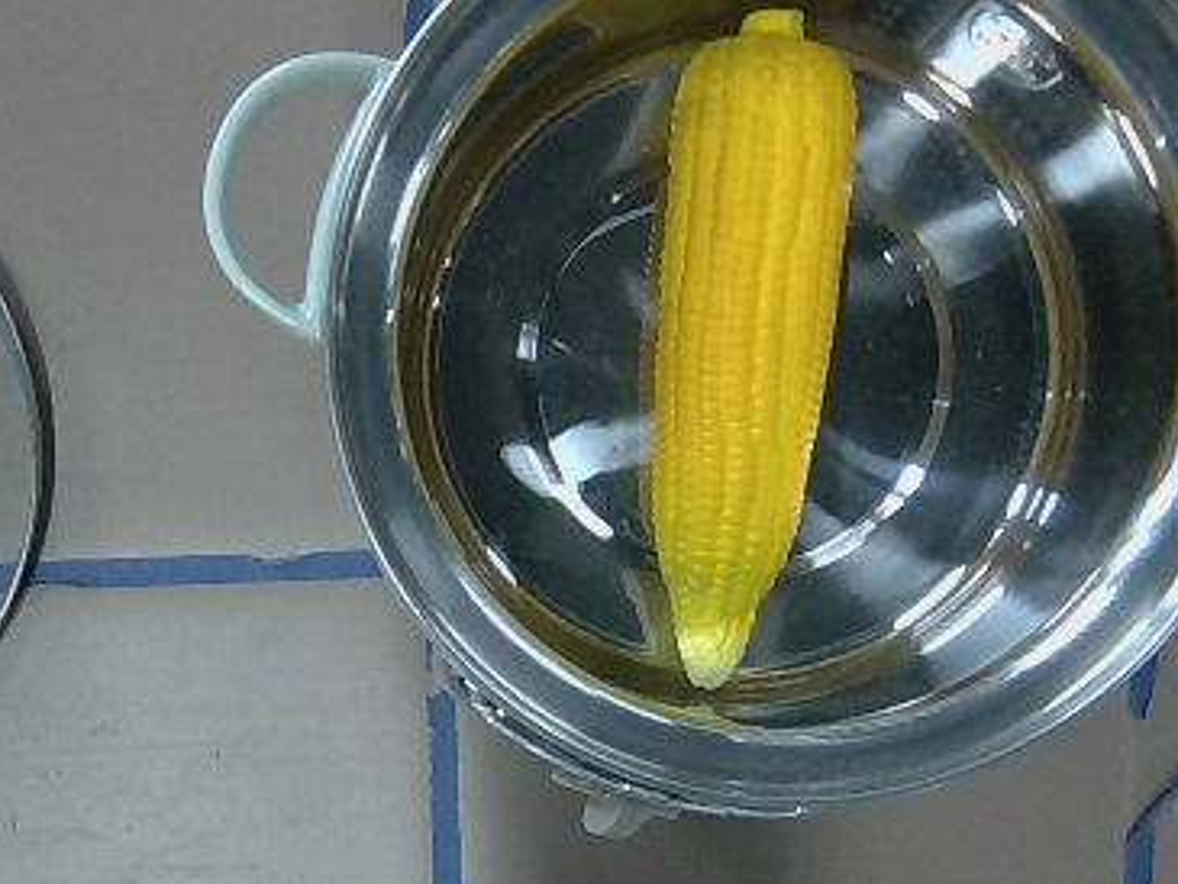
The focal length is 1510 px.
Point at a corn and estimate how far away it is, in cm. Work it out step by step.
Position in the image: (763, 111)
Endpoints: (714, 686), (772, 11)
Span in pixels = √((772 − 714)² + (686 − 11)²) = 677 px
True span ≈ 18.4 cm
Depth = focal length × true span ÷ span in pixels = 1510 × 18.4 ÷ 677 = 41.0 cm
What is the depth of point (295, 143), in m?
0.494
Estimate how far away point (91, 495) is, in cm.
51.0
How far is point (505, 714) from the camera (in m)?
0.398
